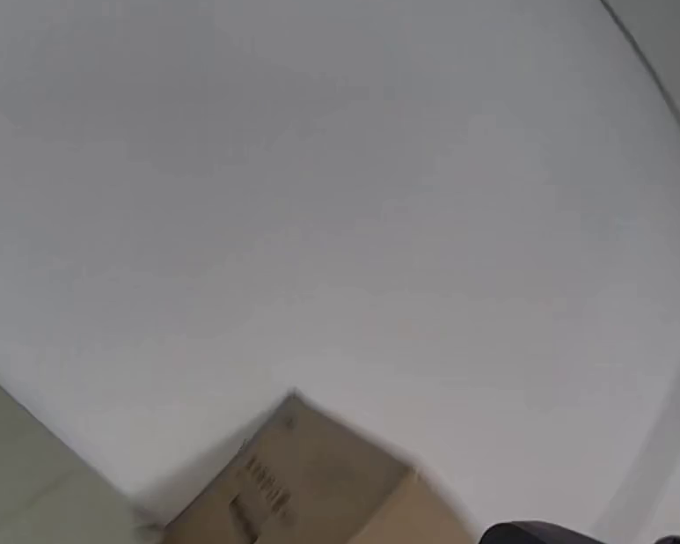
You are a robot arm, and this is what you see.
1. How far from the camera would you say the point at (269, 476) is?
Approx. 1.05 m.
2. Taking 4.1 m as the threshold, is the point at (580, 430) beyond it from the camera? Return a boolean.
False
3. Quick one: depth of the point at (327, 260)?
Approx. 1.32 m.
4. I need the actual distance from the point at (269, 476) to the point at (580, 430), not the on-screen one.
Approx. 1.19 m.
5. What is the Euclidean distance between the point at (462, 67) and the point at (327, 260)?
Approx. 0.82 m.
